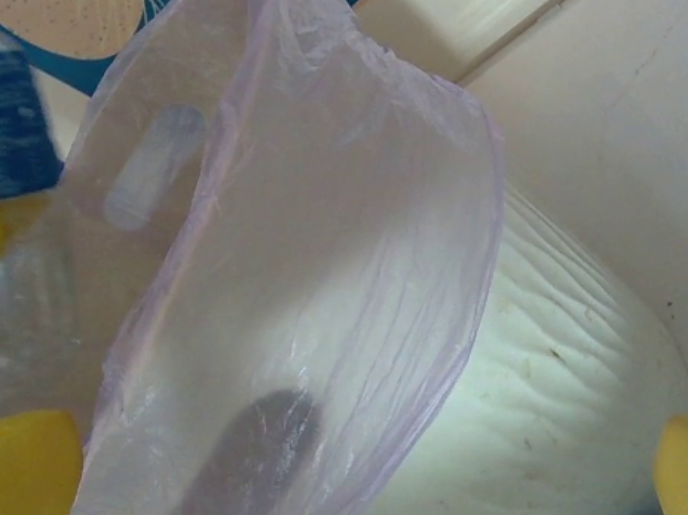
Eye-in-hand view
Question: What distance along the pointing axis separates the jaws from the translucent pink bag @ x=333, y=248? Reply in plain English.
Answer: 5.3 cm forward.

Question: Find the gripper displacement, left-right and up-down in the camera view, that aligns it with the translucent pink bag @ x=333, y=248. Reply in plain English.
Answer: Just 0.8 cm to the left and 0.7 cm up.

